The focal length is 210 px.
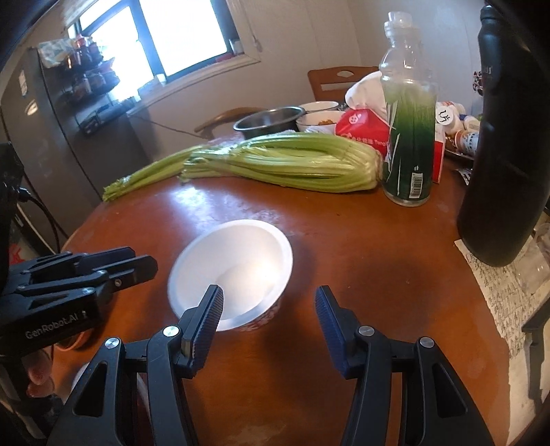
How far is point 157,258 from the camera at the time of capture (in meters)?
0.276

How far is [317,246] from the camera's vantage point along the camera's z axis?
22.3 centimetres

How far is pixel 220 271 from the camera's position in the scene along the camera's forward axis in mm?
205

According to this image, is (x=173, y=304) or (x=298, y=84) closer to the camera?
(x=173, y=304)

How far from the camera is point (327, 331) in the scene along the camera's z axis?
91 millimetres

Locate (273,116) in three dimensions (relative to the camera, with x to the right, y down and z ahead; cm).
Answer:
(0.5, -28.6, 45.7)

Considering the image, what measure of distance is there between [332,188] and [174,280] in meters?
0.218

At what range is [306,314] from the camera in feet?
0.569

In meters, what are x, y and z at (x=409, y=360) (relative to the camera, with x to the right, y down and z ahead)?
(0.055, 0.050, 0.059)

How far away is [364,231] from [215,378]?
211mm

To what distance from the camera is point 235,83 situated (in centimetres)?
100.6

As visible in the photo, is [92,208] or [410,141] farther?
[92,208]

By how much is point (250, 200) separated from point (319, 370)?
249 mm

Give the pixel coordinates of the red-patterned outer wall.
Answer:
[262,320]

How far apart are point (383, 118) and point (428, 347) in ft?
1.001

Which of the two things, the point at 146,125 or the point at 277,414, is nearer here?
the point at 277,414

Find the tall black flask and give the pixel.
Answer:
[502, 144]

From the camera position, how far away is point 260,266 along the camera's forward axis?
0.199 meters

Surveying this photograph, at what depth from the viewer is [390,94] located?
0.154 metres
